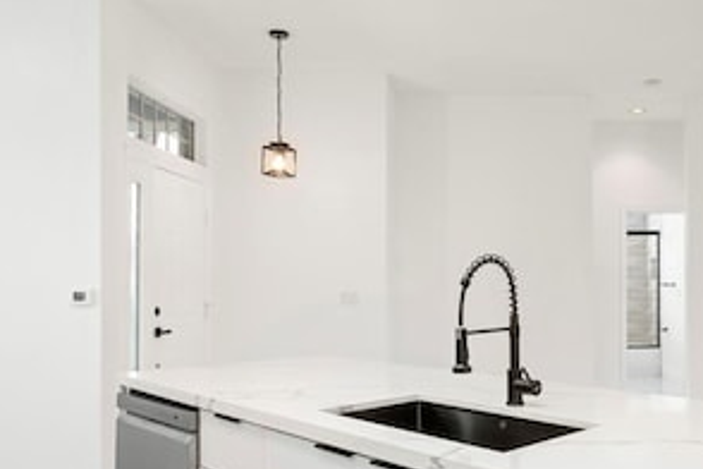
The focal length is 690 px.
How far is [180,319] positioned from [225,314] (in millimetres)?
646

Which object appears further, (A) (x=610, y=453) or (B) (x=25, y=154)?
(B) (x=25, y=154)

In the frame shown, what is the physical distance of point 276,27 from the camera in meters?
4.78

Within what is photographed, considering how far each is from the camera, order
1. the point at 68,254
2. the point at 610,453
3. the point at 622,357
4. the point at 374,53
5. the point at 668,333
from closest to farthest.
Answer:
the point at 610,453 → the point at 68,254 → the point at 374,53 → the point at 622,357 → the point at 668,333

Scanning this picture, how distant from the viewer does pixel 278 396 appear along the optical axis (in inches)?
78.7

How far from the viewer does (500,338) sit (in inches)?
241

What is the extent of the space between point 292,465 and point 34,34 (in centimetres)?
337

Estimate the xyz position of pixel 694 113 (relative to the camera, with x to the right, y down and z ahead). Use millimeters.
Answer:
(3158, -1113, 5928)

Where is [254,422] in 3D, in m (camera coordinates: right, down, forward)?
(-0.24, 0.50, 1.85)

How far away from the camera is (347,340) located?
18.3ft

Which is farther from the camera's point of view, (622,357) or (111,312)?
(622,357)

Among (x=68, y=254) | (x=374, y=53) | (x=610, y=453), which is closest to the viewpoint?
(x=610, y=453)

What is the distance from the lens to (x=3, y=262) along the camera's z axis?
13.5 feet

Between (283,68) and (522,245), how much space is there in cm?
253

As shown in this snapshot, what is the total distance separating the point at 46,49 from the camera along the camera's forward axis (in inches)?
165

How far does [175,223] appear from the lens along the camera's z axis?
499 centimetres

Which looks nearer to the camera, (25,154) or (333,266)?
(25,154)

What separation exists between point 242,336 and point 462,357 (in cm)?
386

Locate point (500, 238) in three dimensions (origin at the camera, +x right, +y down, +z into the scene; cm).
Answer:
(139, 4, 612)

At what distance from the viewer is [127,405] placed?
2482 millimetres

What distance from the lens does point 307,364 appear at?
2.71 m

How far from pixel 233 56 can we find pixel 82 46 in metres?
1.44

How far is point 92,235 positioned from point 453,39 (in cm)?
264
